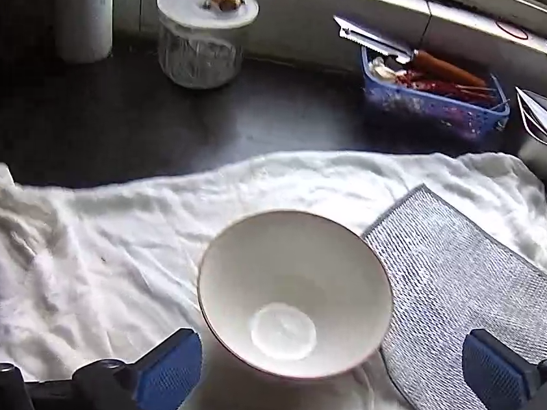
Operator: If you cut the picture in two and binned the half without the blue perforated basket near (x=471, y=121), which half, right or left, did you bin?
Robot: Left
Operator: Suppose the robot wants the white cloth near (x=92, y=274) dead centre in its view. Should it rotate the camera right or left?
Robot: Left
